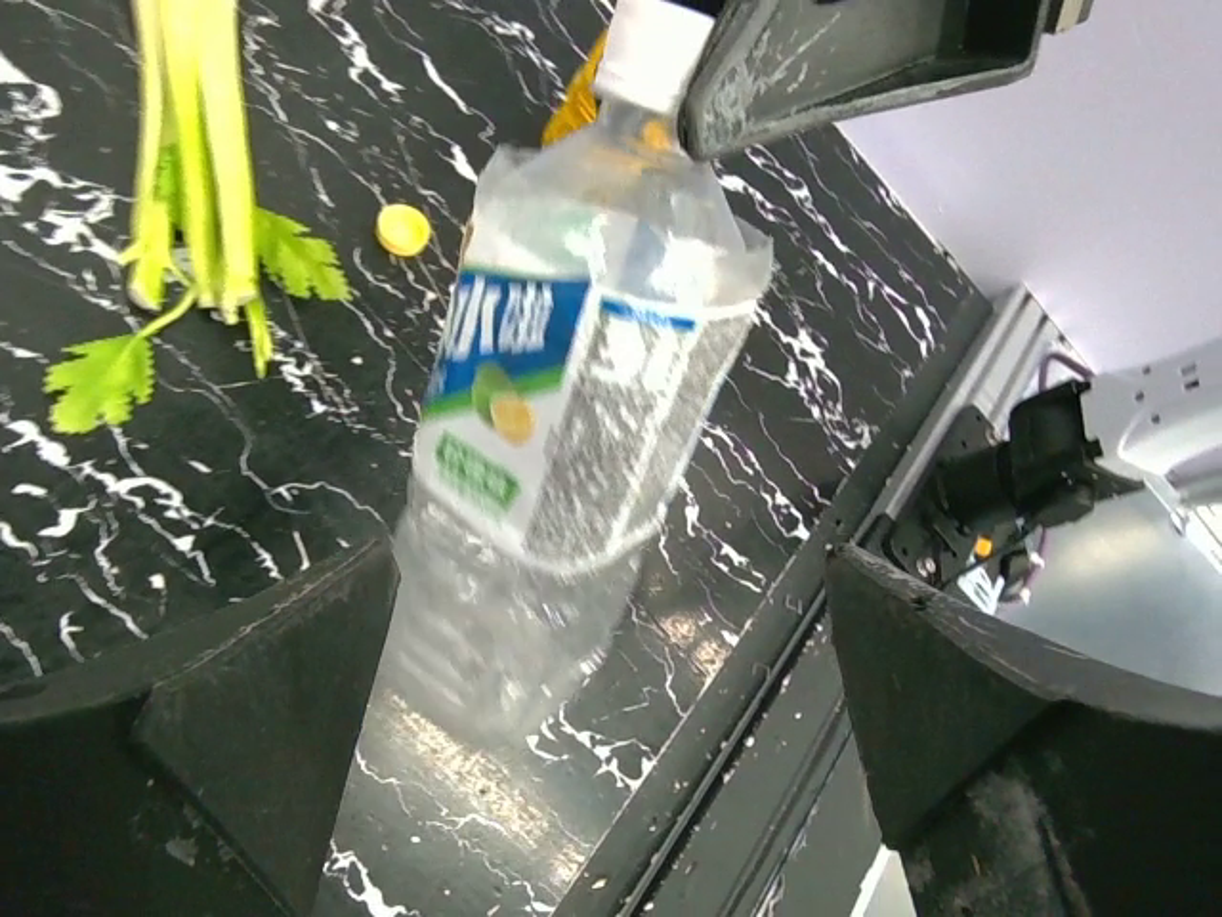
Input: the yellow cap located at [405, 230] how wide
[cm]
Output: 3.3 cm.
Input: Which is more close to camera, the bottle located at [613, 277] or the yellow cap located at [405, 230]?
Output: The bottle.
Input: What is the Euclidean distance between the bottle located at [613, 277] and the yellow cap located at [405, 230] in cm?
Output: 35.6 cm.
